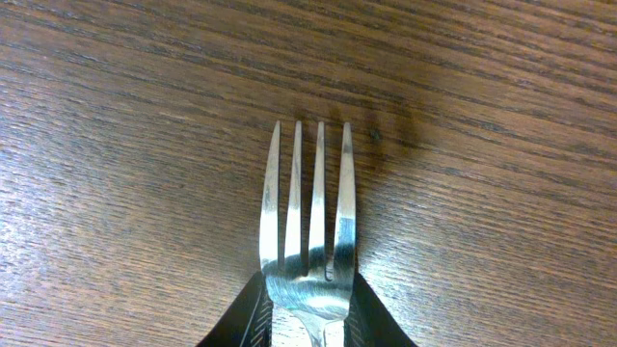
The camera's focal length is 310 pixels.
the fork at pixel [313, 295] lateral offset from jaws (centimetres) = right by 0.3
